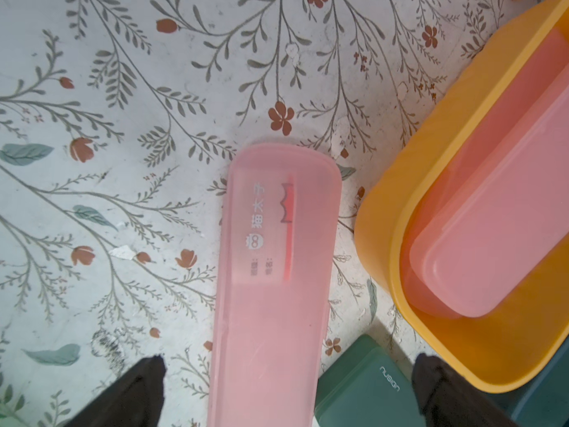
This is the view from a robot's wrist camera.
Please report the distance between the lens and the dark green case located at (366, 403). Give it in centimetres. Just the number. 19.4
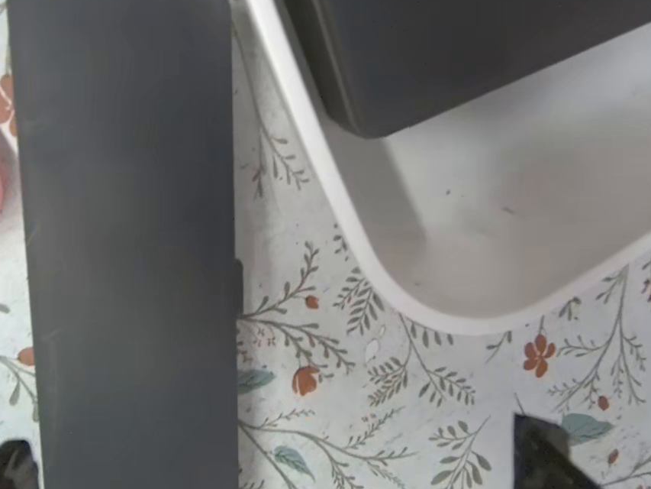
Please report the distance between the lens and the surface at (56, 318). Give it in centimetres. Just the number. 16.3
